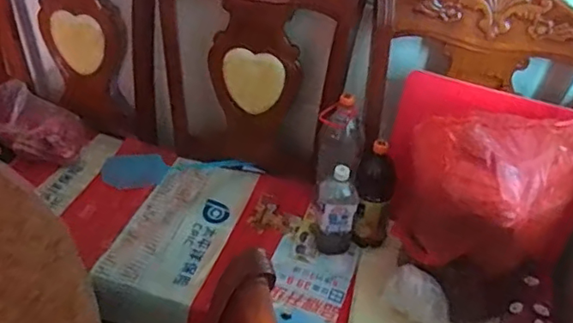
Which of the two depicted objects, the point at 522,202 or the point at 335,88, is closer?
the point at 522,202

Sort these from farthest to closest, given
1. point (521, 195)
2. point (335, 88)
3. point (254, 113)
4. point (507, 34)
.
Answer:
point (254, 113), point (335, 88), point (507, 34), point (521, 195)

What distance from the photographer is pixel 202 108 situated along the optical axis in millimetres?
1442

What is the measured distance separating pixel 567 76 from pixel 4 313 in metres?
1.15

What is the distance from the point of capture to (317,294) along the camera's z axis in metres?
1.16

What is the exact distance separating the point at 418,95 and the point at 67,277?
0.76 m

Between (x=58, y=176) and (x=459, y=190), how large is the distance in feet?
3.25

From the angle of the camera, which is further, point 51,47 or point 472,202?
point 51,47

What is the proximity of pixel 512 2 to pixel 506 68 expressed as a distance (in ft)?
0.41

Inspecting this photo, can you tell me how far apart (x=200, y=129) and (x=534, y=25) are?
845mm

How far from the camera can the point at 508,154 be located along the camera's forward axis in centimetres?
91.7

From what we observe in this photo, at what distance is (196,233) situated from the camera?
1283 millimetres

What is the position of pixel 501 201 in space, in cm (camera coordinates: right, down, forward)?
(35.4, 6.6, 90.2)

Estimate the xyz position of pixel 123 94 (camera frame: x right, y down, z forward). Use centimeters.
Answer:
(-46.4, -19.0, 156.0)

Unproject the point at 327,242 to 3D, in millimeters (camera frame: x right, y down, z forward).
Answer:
(94, 187, 1265)

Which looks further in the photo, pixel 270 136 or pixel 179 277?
pixel 270 136

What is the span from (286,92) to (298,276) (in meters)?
0.43

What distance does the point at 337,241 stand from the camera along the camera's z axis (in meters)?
1.26

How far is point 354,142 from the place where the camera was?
1.19 meters

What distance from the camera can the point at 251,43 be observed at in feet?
4.19

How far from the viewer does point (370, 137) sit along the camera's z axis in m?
1.21

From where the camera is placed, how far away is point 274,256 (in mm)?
1222

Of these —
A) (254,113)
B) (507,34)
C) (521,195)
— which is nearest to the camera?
(521,195)
